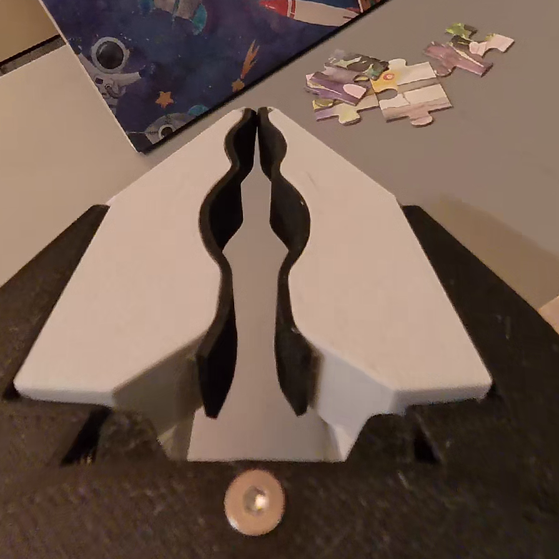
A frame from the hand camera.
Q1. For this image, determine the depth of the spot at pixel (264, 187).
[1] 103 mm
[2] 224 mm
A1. 2

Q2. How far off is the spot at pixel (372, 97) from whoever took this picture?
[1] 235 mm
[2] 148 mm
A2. 1

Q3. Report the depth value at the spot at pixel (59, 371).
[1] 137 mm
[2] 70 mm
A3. 2

